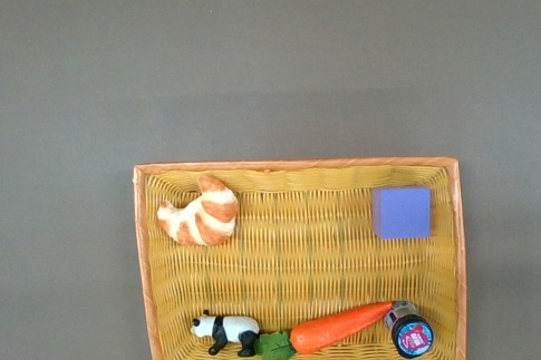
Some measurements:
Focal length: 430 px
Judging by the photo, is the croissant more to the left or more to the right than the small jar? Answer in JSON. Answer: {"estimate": "left"}
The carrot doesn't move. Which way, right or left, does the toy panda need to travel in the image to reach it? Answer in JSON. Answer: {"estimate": "right"}
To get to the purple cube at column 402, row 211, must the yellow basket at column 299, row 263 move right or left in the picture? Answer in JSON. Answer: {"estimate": "right"}
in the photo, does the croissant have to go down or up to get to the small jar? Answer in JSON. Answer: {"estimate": "down"}
